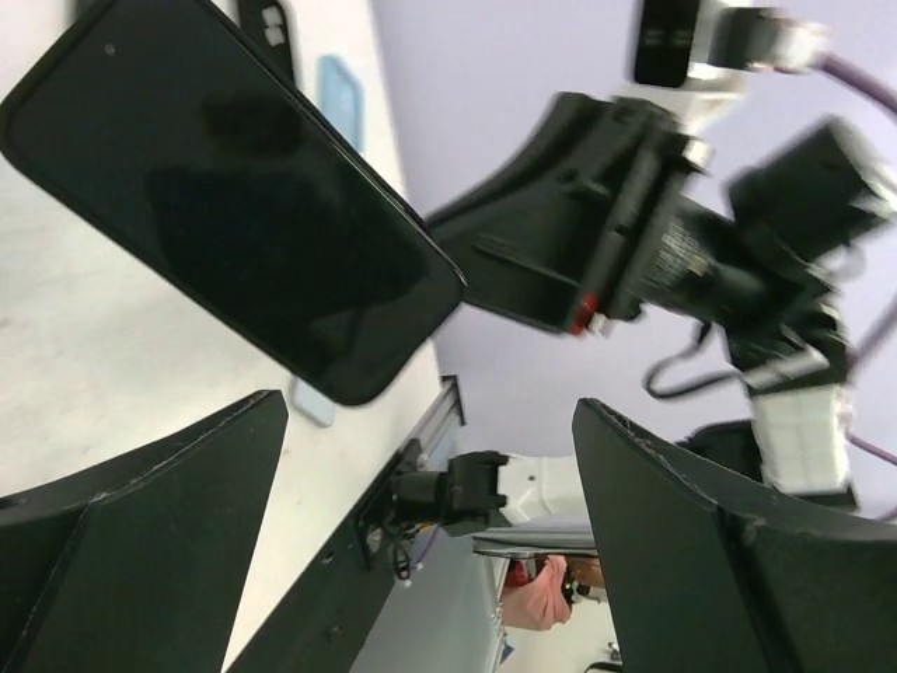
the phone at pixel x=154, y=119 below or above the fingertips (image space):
above
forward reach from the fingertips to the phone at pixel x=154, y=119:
2.8 inches
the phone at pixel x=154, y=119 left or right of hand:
left
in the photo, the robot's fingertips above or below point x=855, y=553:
above
